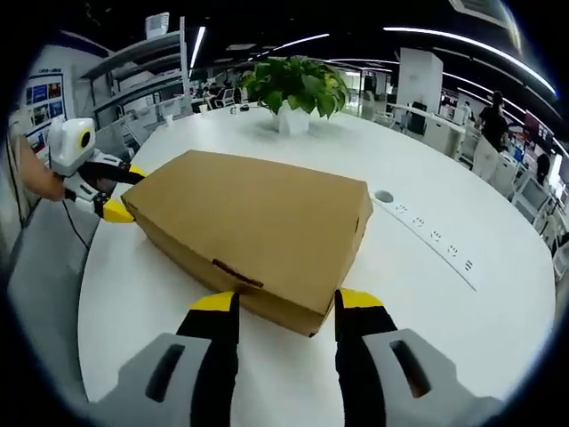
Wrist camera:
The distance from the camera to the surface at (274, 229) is 13.7 centimeters.
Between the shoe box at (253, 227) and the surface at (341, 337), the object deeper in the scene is the shoe box at (253, 227).
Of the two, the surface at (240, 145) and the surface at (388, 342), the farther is the surface at (240, 145).
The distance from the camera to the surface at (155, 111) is 164.4 centimeters.
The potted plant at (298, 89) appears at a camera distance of 49.5 centimeters.
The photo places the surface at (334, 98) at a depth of 51.0 centimeters.
